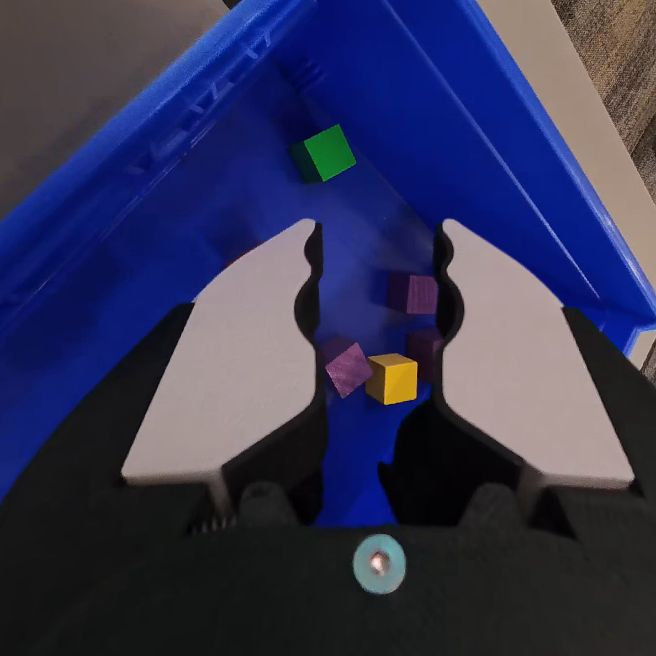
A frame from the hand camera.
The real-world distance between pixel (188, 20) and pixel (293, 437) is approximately 187 mm.
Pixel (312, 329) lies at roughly 110 mm from the camera.
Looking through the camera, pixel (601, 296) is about 206 mm away.
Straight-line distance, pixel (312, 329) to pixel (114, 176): 57 mm.
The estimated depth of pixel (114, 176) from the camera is 103 mm.
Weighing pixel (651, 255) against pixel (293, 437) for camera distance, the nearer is pixel (293, 437).
